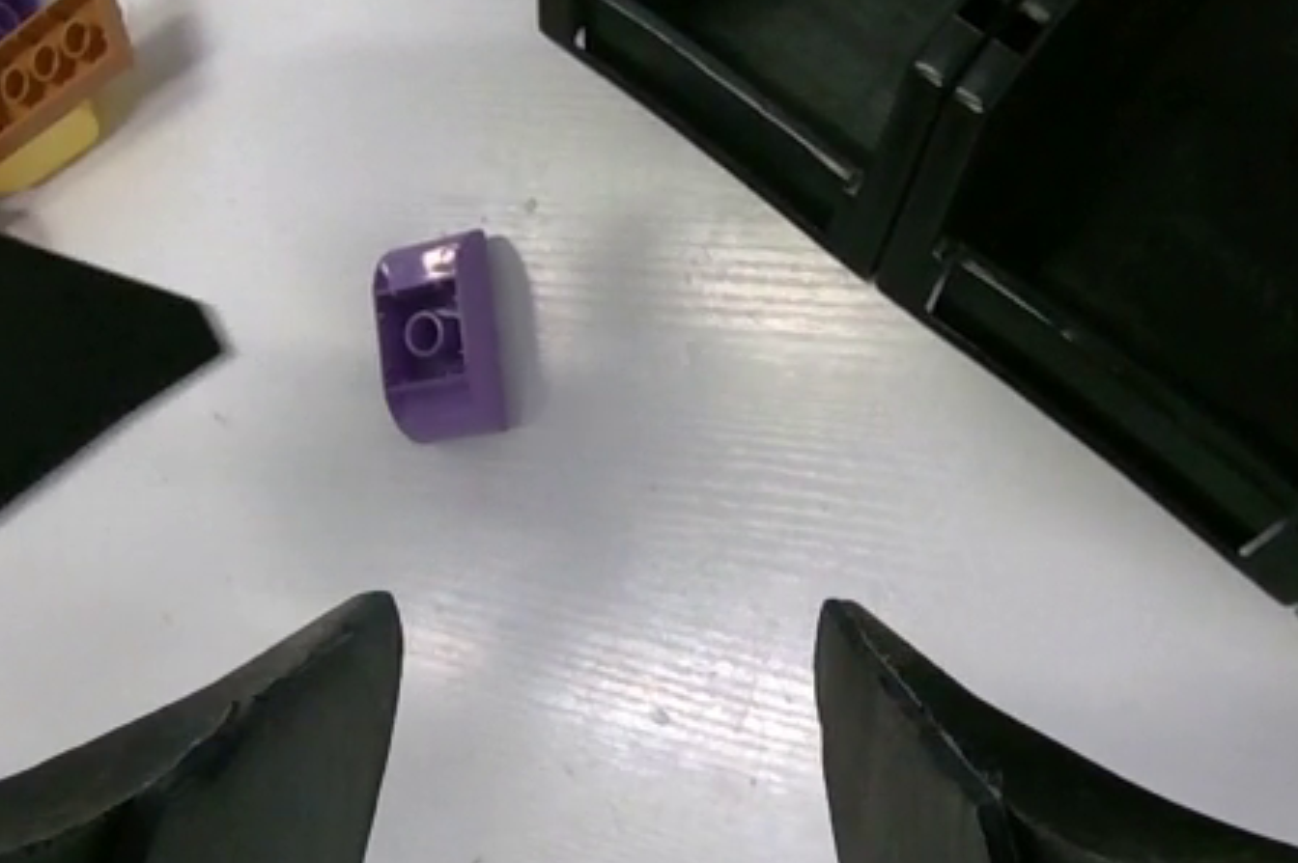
Looking at this picture, how long is the purple lego near [436, 311]? In inches, please. Format: JSON Answer: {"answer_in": 2.4}
Is the purple lego near [436, 311] more than 2.1 in in width? Format: JSON Answer: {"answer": false}
